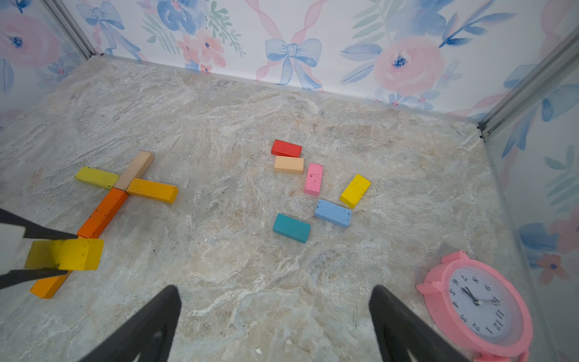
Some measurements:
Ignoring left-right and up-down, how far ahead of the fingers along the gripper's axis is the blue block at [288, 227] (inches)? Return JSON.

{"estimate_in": 9}

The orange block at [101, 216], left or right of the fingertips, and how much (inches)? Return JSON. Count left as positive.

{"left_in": 12}

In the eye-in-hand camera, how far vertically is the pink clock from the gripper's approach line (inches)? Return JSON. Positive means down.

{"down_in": 7}

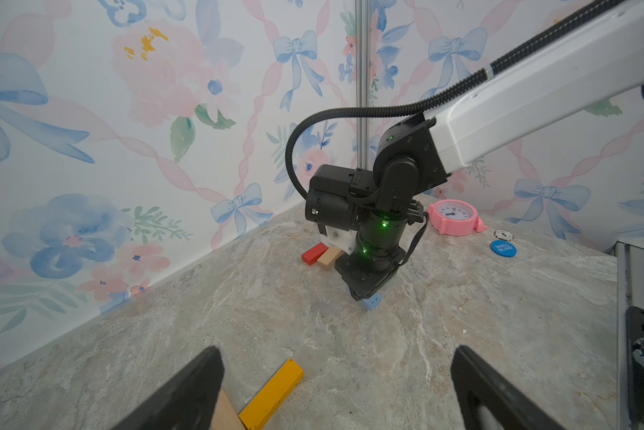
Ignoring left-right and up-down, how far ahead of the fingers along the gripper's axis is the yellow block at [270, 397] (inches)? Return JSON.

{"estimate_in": 5}

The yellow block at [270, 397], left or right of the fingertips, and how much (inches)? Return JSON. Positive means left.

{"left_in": 4}

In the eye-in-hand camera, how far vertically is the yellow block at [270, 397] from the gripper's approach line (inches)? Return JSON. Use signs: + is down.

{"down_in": 10}

